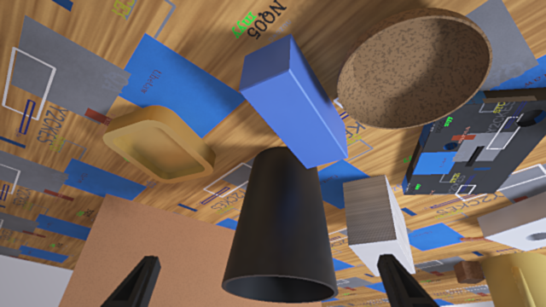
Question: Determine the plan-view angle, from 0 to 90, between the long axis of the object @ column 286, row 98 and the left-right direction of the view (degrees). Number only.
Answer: 59

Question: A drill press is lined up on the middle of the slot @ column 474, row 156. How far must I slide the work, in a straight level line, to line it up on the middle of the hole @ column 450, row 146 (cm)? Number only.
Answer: 3

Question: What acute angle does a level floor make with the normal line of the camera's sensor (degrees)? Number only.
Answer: 36

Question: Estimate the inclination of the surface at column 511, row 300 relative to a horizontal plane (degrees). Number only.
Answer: 90

